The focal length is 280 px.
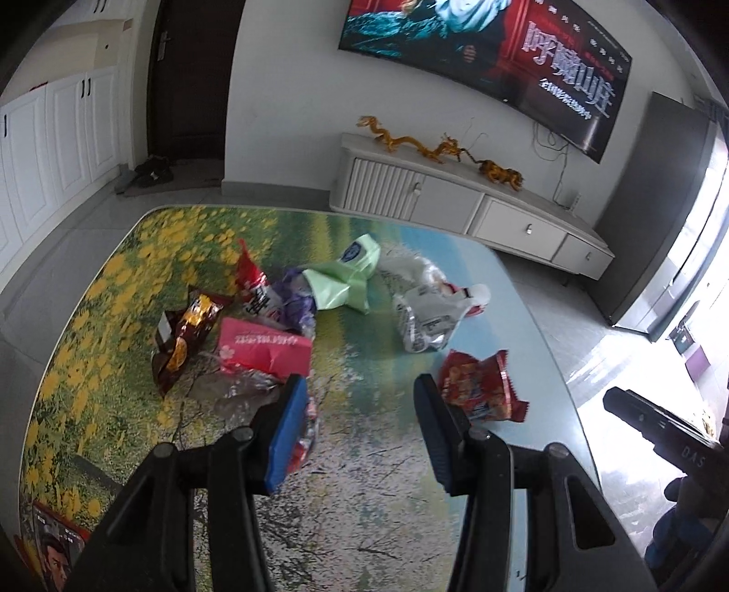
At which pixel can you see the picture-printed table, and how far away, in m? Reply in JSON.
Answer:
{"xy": [365, 501], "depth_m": 0.158}

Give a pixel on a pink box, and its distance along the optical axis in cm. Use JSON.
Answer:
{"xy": [264, 349], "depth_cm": 19.4}

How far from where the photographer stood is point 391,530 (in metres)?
0.14

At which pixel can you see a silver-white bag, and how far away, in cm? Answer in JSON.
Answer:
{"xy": [426, 321], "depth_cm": 25.0}

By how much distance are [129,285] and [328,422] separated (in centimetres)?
26.2

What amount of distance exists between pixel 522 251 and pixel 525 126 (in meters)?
0.69

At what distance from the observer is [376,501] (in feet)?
0.52

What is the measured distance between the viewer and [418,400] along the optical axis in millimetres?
111

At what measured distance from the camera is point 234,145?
113.3 cm

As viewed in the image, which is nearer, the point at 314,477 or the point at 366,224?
the point at 314,477

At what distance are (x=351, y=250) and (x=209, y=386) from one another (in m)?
0.19

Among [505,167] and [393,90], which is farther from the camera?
[505,167]

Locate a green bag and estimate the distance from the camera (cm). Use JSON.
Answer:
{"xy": [344, 278], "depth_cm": 26.5}

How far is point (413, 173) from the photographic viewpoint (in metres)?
1.00

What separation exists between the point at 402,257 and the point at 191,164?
2.03 meters

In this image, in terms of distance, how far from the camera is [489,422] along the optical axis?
0.714ft

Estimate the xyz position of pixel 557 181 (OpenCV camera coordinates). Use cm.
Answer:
(119.2, -75.6, 125.6)

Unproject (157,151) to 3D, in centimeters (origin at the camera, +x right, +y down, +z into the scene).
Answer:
(-160.3, -122.9, 151.8)

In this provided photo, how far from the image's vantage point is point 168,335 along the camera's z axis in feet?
0.61

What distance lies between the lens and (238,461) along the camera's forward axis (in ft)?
0.20

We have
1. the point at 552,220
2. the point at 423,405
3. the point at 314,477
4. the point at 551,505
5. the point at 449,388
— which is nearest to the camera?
the point at 551,505

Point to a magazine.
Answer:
(50, 547)

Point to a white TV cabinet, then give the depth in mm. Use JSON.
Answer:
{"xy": [456, 201], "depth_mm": 1095}
